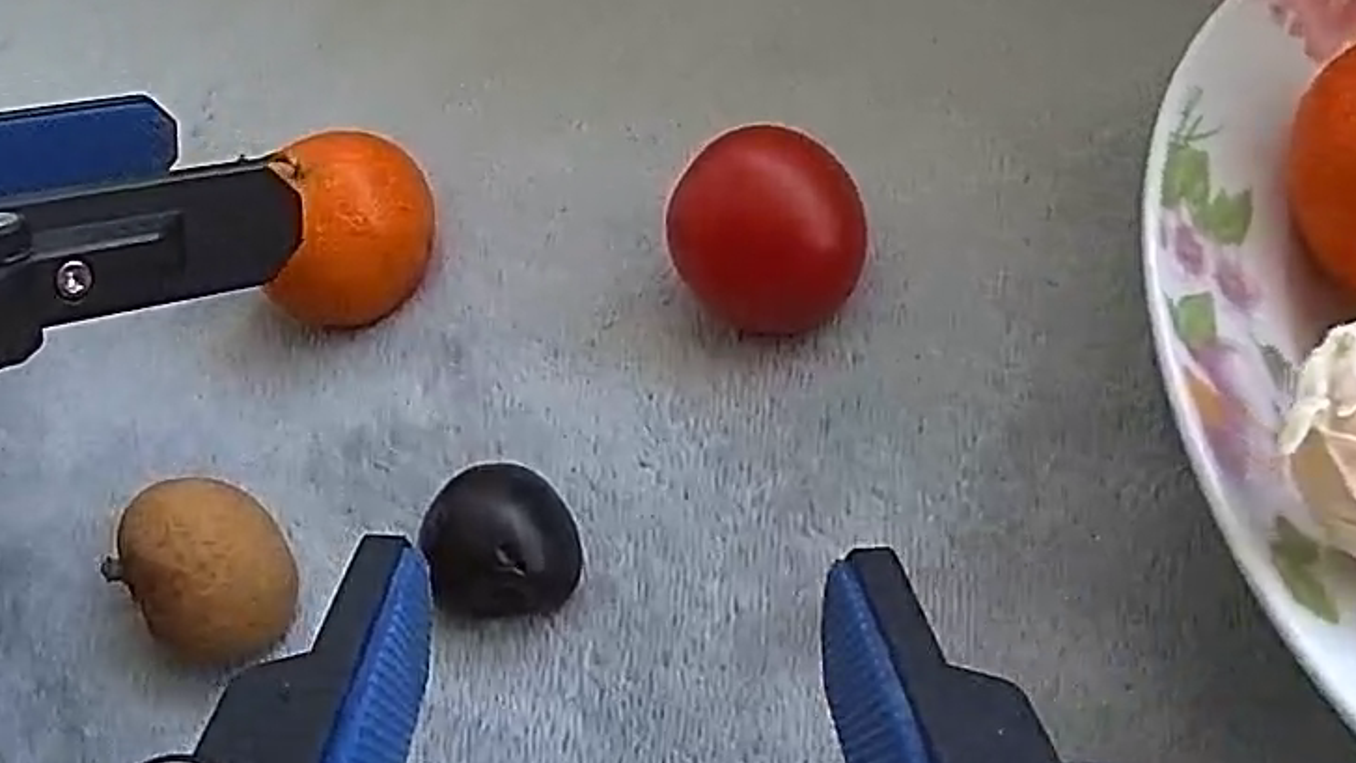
From the camera's view, which side of the brown longan should I push, right or left, to slide it away from the dark plum?
A: left B: right
B
Which side of the photo, bottom or top, should a crop start from so that the brown longan disappears before the mandarin seen at 351,230?
A: top B: bottom
B
If things can only be pushed rightward in the camera's view, which of the red tomato seen at 767,230 or the brown longan should be pushed to widen the gap between them?
A: the red tomato B: the brown longan
A
Which is nearer the right edge of the frame, the red tomato seen at 767,230 or the dark plum?
A: the dark plum B: the red tomato
B
Viewed in portrait after a clockwise quarter-turn, does the mandarin seen at 351,230 lie toward the top or bottom?
A: bottom B: top
B
Cropping in from just one edge, from which edge, bottom or top, would the mandarin seen at 351,230 survive longer than the brown longan?
A: bottom B: top
A
